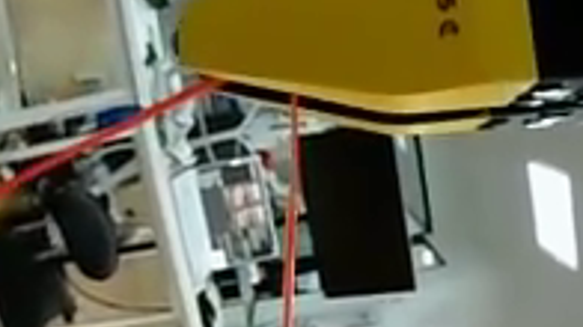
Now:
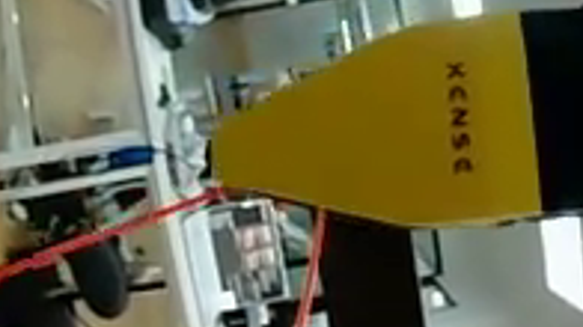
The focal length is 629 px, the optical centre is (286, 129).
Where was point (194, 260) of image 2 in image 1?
[183, 217]
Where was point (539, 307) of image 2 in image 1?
[530, 264]
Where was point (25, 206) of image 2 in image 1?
[13, 169]
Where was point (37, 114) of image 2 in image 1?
[25, 79]
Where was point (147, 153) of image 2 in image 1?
[134, 112]
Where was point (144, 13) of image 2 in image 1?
out of view
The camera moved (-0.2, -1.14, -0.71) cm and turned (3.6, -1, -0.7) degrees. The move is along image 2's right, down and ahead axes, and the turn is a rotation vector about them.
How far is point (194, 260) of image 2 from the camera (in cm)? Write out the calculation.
In image 1: (183, 217)
Lens distortion: small
Corrected for the turn = (183, 217) rotated by (-3.6, 1, 0.7) degrees = (192, 256)
Shift in y = 256 - 260 = -4 px, too small to triangulate
Estimated depth: about 192.7 cm
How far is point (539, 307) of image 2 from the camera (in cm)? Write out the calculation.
In image 1: (530, 264)
Lens distortion: too large to triangulate
Estimated depth: about 399.6 cm
